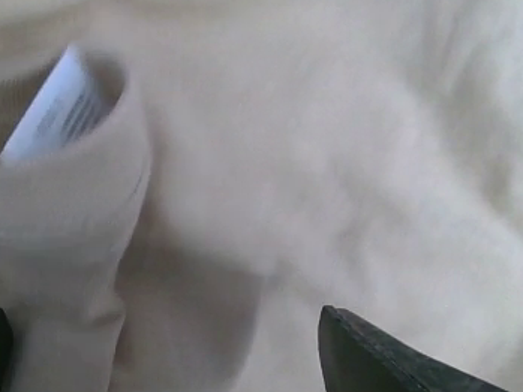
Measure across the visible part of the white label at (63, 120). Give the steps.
Actual span ~ 1.4 cm
Edges: (33, 100), (83, 133)
Span in the image = sqrt((83 - 33)**2 + (133 - 100)**2) = 60 px
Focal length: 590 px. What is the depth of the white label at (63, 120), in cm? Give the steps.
Depth = focal length * actual span / span in the image = 590 * 1.4 / 60 = 13.8 cm
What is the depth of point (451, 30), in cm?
16.5
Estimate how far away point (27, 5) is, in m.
0.13
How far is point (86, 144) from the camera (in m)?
0.14
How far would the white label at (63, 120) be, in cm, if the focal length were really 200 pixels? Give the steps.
Depth = focal length * actual span / span in the image = 200 * 1.4 / 60 = 4.7 cm
